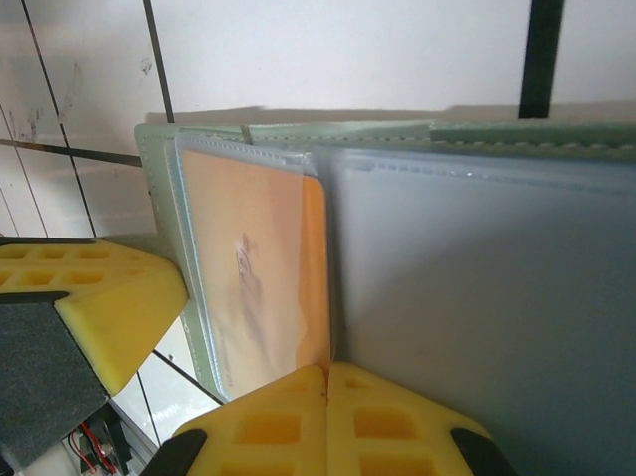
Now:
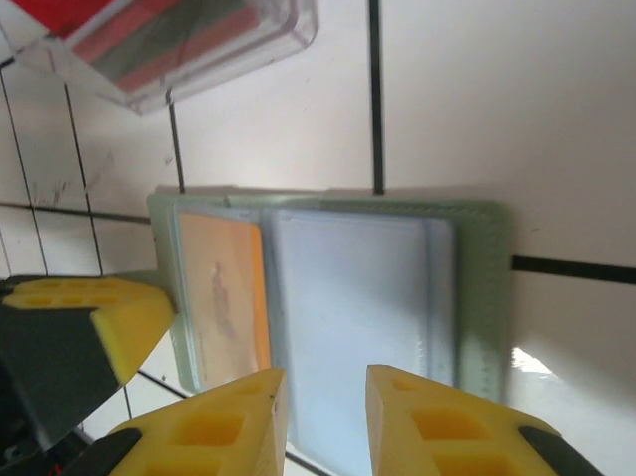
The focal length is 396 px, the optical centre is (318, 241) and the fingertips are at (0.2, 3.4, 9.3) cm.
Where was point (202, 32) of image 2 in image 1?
out of view
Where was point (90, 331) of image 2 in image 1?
[59, 326]
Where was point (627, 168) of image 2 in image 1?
out of view
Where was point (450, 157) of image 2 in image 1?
out of view
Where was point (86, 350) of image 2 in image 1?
[56, 351]
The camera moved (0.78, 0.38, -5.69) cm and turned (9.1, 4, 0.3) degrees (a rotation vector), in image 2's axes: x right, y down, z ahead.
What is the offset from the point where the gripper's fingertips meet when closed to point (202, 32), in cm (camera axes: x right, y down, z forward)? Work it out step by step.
In image 1: out of view, so can't triangulate
Depth ≈ 12.6 cm
Right of the camera = (x − centre x) × depth ÷ focal length = (202 − 318) × 12.6 ÷ 396 = -3.7 cm
Down from the camera = (y − centre y) × depth ÷ focal length = (32 − 241) × 12.6 ÷ 396 = -6.7 cm
From the fingertips = (right, down, depth) − fingertips = (-3.7, -6.7, 12.6) − (0.2, 3.4, 9.3) = (-3.9, -10.1, 3.3) cm
Between the fingers? no
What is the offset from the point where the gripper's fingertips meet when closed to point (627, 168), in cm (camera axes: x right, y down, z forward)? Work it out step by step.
In image 1: out of view, so can't triangulate
Depth ≈ 8.1 cm
Right of the camera = (x − centre x) × depth ÷ focal length = (627 − 318) × 8.1 ÷ 396 = 6.3 cm
Down from the camera = (y − centre y) × depth ÷ focal length = (168 − 241) × 8.1 ÷ 396 = -1.5 cm
From the fingertips = (right, down, depth) − fingertips = (6.3, -1.5, 8.1) − (0.2, 3.4, 9.3) = (6.1, -4.9, -1.2) cm
Between the fingers? no
